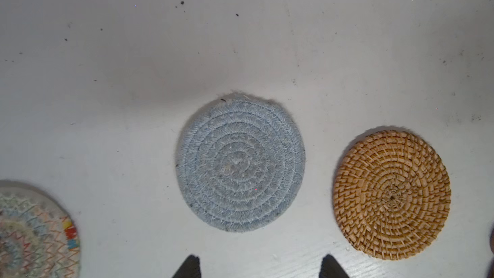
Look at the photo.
1. Would you need to add to the rattan coaster @ (x=391, y=186)'s x-coordinate to reach the centre's x?
No.
2. When the rattan coaster @ (x=391, y=186) is dragged toward the photo's centre, which side of it trails, right or left?
Right.
